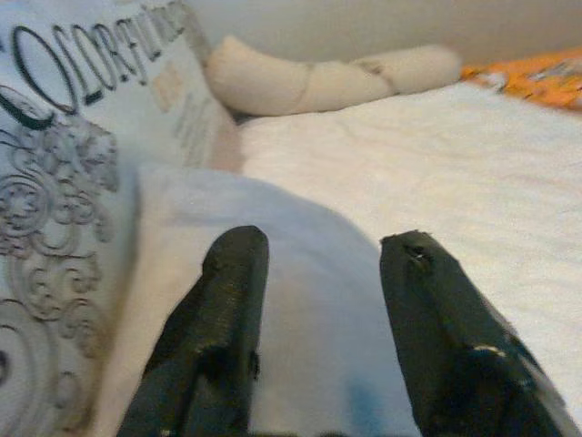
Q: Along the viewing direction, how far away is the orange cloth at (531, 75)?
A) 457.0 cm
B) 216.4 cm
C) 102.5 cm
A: C)
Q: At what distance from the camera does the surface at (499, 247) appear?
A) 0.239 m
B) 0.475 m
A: B)
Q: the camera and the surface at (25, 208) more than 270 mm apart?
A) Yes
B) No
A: B)
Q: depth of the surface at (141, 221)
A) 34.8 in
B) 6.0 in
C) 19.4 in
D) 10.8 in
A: D)
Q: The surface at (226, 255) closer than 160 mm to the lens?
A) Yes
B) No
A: A)
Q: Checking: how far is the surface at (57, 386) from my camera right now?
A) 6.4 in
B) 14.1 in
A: A)
